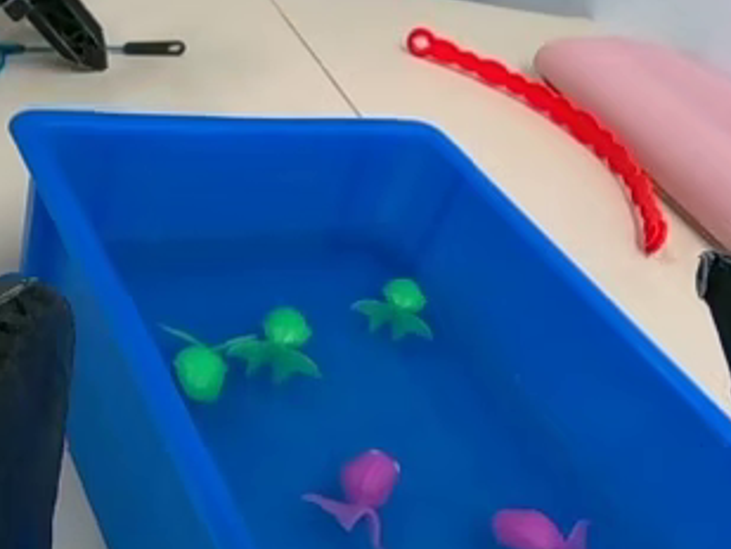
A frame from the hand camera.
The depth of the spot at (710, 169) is 652 mm.
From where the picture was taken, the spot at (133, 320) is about 250 mm away.
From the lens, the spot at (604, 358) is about 346 mm away.
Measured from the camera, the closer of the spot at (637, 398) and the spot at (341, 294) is the spot at (637, 398).
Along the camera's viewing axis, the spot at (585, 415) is 352 mm out.
